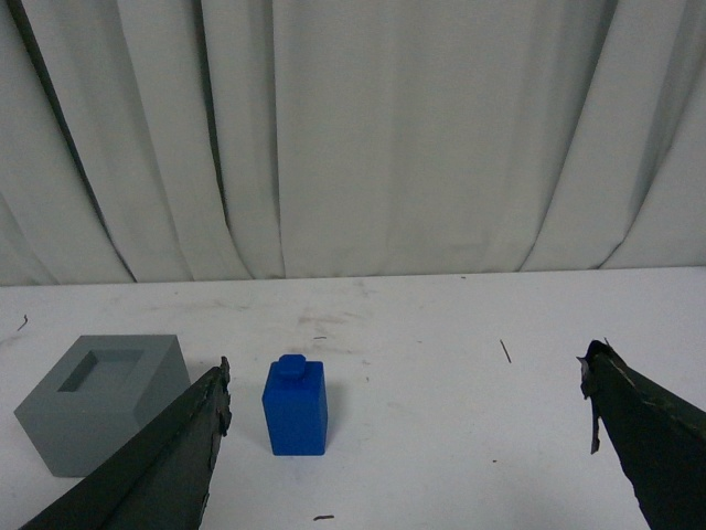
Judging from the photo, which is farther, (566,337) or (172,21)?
(566,337)

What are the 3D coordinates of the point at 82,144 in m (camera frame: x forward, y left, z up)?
(0.486, 0.303, 0.141)

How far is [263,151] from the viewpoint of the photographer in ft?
1.661

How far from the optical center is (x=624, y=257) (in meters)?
0.614

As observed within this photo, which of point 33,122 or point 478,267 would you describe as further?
point 478,267

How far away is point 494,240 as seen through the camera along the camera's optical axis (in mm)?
591

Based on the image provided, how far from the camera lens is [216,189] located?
52.5 centimetres

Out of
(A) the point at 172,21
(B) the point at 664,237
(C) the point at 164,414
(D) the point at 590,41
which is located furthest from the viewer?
(B) the point at 664,237

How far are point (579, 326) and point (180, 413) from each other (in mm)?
538

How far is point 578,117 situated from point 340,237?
1.027ft

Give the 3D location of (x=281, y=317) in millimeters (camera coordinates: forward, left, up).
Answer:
(555, 91, -59)

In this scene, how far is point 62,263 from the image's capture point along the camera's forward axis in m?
0.603

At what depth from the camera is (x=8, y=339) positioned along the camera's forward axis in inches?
20.84

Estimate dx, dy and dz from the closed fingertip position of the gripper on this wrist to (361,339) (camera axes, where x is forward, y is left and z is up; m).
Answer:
(0.412, -0.001, -0.058)

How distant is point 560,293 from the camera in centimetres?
58.7

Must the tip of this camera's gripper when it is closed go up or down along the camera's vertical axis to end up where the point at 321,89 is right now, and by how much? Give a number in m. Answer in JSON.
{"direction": "up", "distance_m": 0.216}

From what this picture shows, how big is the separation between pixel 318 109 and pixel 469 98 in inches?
6.51

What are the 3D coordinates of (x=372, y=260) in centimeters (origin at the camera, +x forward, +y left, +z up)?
(61.2, -2.6, 1.4)

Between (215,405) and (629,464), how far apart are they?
8.5cm

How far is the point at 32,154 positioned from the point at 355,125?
14.49 inches

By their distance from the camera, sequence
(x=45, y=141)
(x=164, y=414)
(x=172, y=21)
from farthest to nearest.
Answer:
(x=45, y=141), (x=172, y=21), (x=164, y=414)

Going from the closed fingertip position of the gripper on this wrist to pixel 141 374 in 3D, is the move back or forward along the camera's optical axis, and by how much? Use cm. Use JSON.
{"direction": "forward", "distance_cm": 25.3}

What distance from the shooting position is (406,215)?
565 mm

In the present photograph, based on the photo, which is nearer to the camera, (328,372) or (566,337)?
(328,372)

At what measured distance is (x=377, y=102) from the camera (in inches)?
18.87

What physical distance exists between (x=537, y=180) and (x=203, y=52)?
16.03 inches

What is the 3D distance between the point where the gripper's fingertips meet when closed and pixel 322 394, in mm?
276
